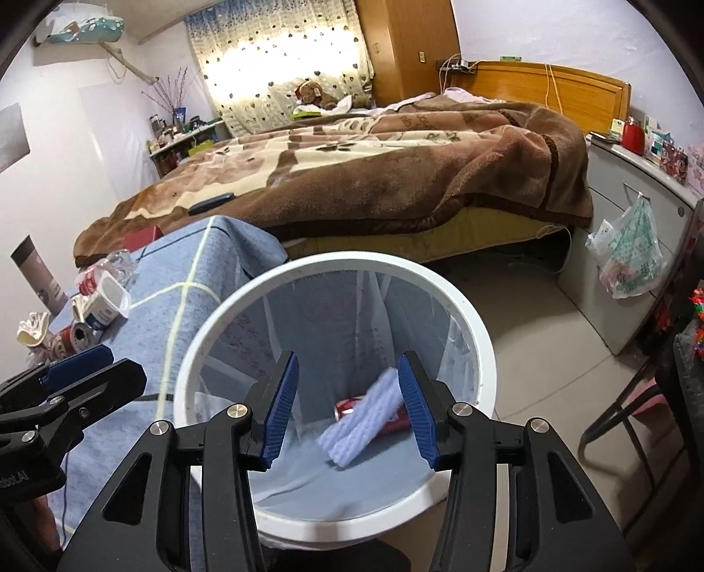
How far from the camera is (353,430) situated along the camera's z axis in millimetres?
234

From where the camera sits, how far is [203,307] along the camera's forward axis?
0.897 feet

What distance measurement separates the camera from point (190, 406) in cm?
16.9

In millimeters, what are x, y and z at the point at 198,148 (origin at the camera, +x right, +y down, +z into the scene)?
(-1255, -1232, 1845)

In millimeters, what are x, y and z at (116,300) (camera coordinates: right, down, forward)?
(-305, 11, 267)

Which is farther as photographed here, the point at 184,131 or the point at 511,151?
the point at 184,131

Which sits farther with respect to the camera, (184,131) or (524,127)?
(184,131)

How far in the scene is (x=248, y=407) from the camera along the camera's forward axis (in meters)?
0.076

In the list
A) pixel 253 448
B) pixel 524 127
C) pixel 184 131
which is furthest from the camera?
pixel 184 131

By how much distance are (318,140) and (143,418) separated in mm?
1062

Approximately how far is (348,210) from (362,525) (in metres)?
0.540

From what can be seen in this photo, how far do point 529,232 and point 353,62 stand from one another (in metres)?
2.264

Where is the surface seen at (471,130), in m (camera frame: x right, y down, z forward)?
(0.416, -0.536, 0.710)

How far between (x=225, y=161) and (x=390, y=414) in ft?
3.414

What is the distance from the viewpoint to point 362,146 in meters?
0.745

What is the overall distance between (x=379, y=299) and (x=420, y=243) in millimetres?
384

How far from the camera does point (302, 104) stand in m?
2.000

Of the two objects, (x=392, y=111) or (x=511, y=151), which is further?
(x=392, y=111)

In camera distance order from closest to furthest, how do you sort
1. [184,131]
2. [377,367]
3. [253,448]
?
[253,448], [377,367], [184,131]

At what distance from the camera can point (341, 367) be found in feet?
1.018

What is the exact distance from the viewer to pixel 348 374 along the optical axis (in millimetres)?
314

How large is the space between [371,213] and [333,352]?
353mm

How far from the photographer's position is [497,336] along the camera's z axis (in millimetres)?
697
